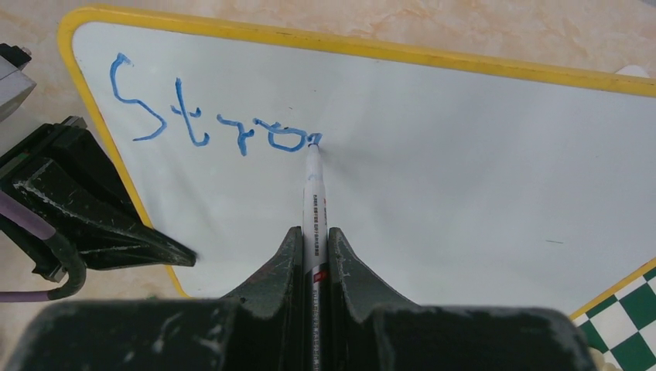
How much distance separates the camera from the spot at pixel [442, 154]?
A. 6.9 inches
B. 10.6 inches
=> A
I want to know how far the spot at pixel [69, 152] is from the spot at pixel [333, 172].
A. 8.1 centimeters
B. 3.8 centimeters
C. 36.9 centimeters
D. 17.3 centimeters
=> D
